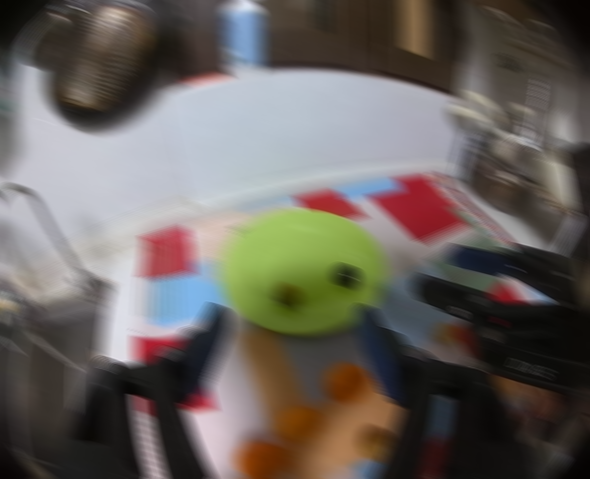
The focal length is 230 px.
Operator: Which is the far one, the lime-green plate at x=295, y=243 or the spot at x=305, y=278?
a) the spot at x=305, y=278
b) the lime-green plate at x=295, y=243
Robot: b)
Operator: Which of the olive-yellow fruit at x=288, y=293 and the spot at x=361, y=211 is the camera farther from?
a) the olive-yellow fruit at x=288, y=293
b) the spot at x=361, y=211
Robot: b)
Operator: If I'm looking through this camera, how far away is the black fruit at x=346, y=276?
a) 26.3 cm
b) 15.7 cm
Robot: a)
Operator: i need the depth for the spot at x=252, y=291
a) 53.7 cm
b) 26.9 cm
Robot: b)
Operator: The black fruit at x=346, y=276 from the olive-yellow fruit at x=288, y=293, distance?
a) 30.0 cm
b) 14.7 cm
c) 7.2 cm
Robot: c)
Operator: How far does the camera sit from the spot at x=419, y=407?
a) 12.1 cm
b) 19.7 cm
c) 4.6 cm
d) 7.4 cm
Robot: c)
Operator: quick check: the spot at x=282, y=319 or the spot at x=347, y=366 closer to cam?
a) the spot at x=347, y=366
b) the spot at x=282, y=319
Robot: a)
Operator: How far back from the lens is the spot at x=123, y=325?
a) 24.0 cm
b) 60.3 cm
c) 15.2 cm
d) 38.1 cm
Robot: a)
